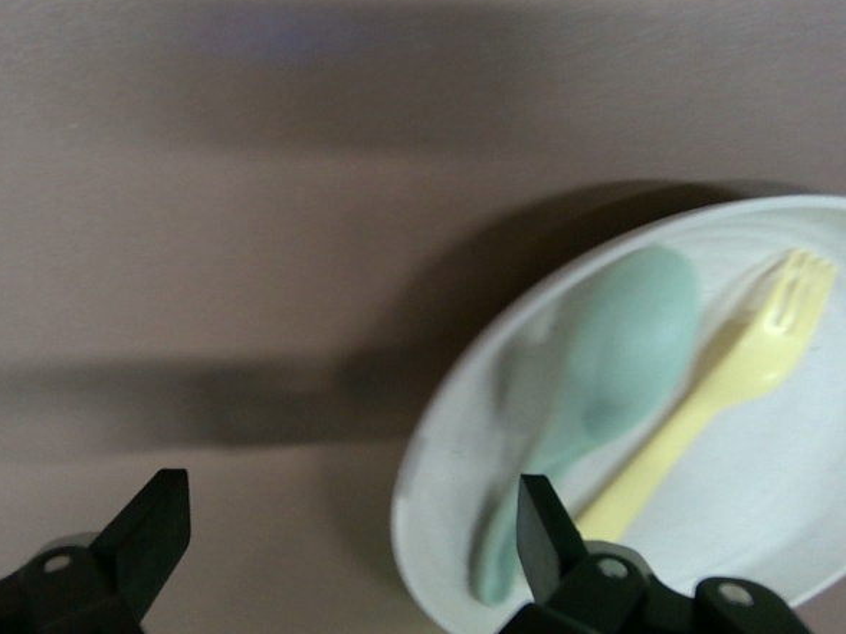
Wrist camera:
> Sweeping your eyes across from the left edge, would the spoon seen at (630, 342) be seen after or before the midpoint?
After.
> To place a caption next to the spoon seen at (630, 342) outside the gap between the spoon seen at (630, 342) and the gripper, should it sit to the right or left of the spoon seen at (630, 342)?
Right.
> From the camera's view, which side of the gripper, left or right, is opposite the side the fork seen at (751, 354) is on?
Left.
